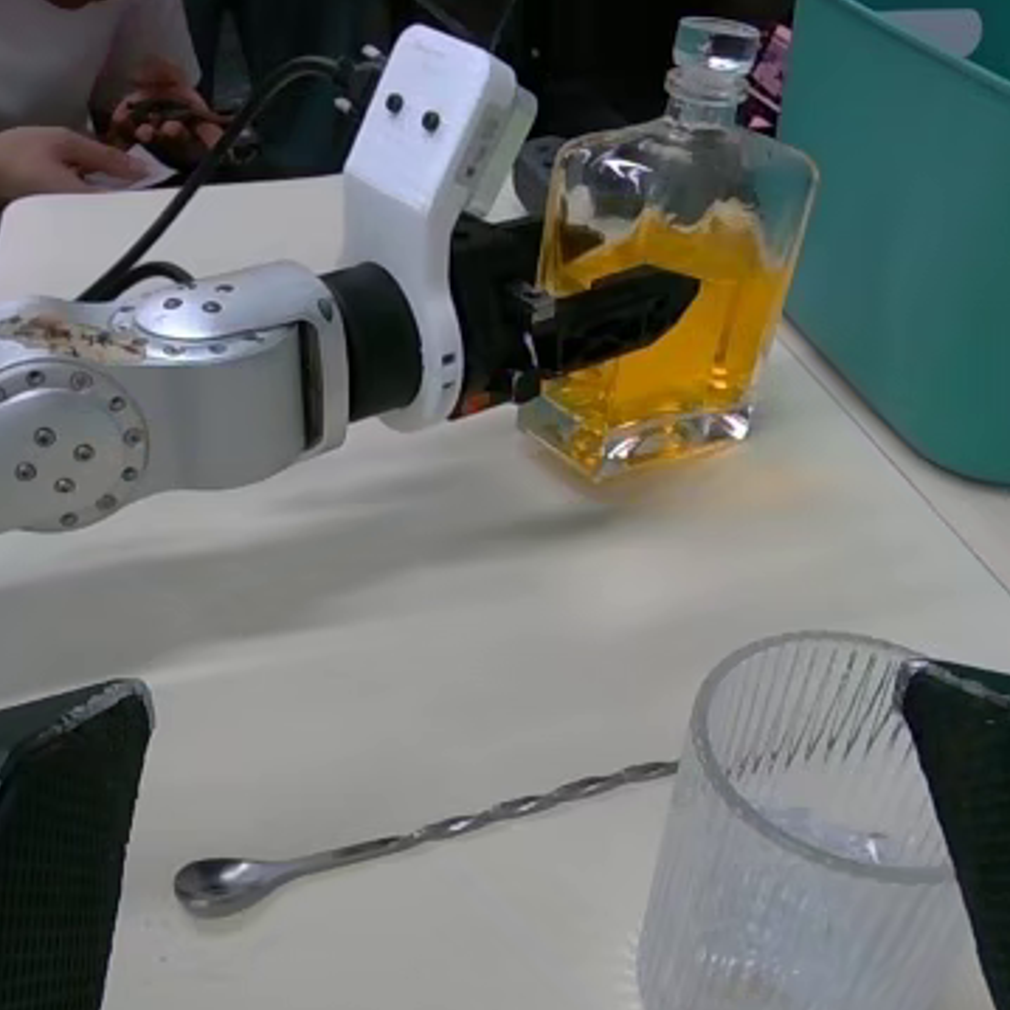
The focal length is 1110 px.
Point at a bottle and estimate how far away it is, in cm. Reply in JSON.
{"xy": [693, 195], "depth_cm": 37.7}
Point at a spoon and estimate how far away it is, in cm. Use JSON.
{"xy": [218, 890], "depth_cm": 29.5}
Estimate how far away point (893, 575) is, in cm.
40.9
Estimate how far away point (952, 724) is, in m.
0.093
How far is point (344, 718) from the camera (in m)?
0.349
